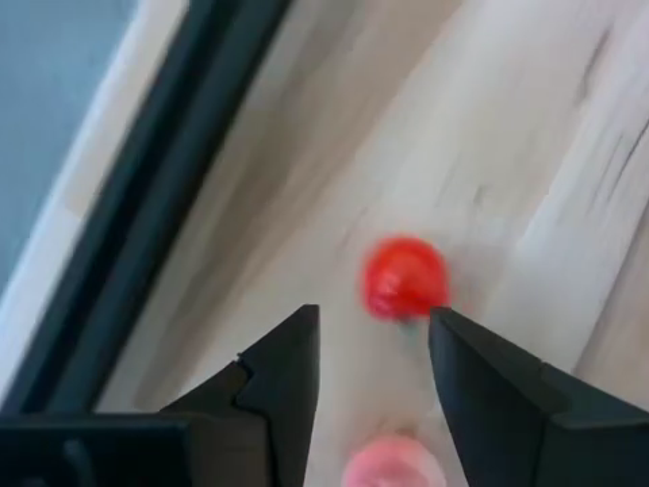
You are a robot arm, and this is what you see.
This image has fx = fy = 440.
Judge whether the surface at (38,353) lies more than 20cm away from the camera.
No.
Say the depth of the round red fruit. Answer in cm. A rough figure will do.
11
Where in the image can you see the dark frame rail?
(158,177)
